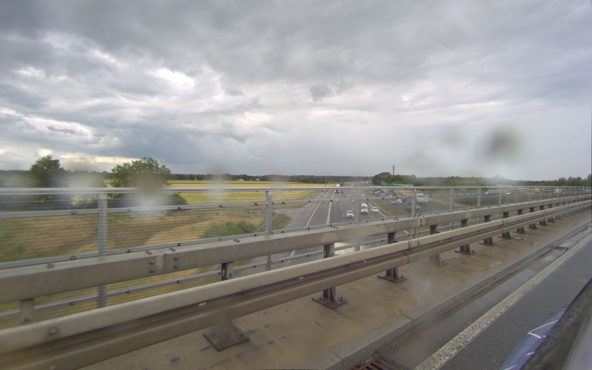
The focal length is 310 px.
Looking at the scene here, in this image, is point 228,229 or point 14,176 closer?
point 228,229

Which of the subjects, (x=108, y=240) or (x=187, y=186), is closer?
(x=187, y=186)

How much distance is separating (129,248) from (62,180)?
47.5 m

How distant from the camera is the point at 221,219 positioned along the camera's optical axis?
224 feet

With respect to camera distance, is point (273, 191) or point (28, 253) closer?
point (273, 191)

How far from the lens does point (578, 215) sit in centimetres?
1308

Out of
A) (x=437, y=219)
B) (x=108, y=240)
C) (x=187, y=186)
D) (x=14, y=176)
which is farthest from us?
(x=14, y=176)

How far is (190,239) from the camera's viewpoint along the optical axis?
40.3m

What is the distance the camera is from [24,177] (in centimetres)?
7233

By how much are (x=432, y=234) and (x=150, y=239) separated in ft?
147

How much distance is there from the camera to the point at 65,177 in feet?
244

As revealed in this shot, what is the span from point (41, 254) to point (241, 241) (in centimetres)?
2486

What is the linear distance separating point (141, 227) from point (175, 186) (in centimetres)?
6027

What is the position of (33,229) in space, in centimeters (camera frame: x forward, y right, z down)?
(4850, -4103, 733)

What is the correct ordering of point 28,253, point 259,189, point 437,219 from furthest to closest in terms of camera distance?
point 28,253 → point 437,219 → point 259,189

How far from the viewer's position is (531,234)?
8.16m

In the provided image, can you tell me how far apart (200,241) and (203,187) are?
1484 inches

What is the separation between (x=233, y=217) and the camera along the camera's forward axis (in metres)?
72.2

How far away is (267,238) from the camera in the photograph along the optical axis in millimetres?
44475

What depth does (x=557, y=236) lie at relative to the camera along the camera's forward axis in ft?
26.7

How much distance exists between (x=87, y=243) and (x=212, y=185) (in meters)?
50.0

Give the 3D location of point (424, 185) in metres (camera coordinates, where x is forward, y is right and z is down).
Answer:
(6.94, 3.00, 0.08)

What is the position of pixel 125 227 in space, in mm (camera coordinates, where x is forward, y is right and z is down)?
(56024, -30549, 8064)
